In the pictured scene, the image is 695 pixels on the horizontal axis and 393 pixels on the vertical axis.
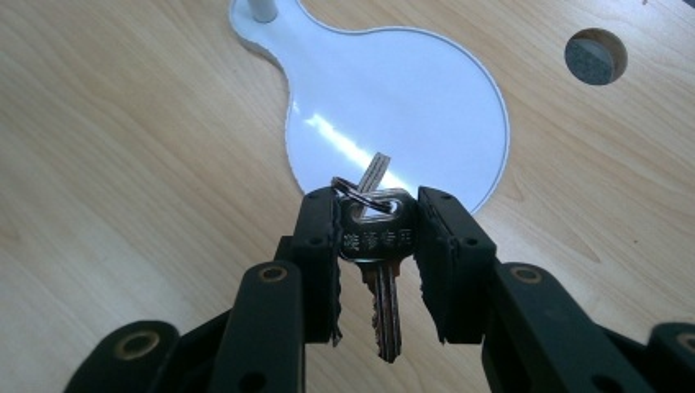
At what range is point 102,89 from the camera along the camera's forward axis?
0.967ft

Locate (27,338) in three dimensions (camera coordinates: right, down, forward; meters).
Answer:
(-0.244, 0.109, 0.270)

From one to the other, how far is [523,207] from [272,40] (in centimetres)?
23.5

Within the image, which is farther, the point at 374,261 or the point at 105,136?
the point at 105,136

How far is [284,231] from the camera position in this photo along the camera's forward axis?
0.903 ft

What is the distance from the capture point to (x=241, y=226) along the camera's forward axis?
276 mm

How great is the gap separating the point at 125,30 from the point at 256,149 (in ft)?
0.517

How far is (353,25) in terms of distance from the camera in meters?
0.295

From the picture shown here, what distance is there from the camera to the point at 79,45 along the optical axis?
0.987 feet

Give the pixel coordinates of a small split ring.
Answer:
(366, 194)

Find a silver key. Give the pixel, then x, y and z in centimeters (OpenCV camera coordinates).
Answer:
(379, 238), at (1.0, 1.3, 10.8)

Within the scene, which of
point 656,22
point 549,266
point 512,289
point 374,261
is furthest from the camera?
point 656,22

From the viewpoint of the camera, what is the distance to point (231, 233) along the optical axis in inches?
10.87

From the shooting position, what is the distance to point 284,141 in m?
0.284

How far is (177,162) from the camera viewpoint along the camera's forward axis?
285mm

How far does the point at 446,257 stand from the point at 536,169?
237 millimetres

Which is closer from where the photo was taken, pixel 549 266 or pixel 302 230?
pixel 302 230

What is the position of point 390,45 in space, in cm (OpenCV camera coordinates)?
(3.5, -12.0, 28.1)

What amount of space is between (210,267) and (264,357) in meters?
0.244
